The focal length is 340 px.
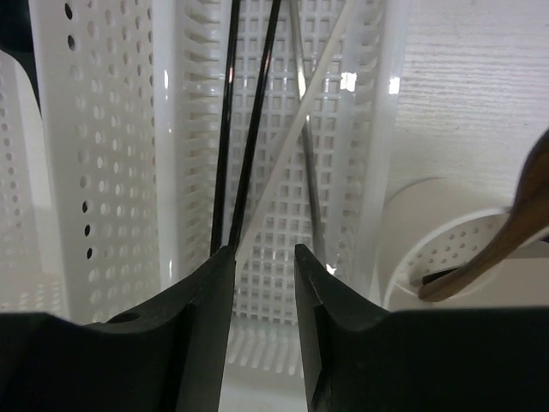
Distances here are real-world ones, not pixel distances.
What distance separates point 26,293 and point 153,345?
8.81 inches

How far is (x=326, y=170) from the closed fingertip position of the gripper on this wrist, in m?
0.063

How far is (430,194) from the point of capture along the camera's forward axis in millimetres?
155

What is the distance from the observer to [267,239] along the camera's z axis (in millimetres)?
202

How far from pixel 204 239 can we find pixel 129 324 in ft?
0.453

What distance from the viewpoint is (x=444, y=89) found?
168 millimetres

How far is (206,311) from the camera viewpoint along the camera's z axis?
8.7 centimetres

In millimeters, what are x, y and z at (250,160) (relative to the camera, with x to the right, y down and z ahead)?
(-15, -27, 190)

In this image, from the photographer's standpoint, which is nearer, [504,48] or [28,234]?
[504,48]

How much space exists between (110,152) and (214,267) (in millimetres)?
62

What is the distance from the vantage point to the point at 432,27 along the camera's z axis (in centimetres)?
16.2

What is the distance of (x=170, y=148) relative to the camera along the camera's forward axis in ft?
0.530

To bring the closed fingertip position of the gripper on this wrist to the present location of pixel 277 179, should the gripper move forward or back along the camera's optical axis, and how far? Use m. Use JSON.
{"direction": "forward", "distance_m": 0.042}

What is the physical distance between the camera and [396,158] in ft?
0.591

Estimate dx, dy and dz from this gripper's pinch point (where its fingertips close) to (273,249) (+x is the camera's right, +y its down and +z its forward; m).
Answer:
(0.003, 0.005, 0.053)

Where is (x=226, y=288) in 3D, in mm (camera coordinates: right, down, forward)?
(-17, 28, 119)

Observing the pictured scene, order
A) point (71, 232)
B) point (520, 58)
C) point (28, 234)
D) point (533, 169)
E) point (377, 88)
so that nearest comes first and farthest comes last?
point (533, 169)
point (71, 232)
point (377, 88)
point (520, 58)
point (28, 234)

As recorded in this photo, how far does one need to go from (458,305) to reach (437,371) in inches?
7.20

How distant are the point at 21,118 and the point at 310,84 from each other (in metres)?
0.186

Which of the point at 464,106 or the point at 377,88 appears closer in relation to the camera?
the point at 377,88

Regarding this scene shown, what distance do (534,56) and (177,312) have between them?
0.622 feet

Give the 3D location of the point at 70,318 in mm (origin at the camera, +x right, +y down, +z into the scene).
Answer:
(-72, 39, 118)

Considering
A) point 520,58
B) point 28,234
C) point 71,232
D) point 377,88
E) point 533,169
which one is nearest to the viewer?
point 533,169

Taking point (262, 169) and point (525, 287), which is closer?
point (525, 287)

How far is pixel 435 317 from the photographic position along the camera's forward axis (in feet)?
0.109

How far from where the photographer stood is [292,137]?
0.184 metres

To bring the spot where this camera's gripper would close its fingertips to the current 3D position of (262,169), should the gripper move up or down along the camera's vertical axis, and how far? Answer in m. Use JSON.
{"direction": "up", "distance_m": 0.041}
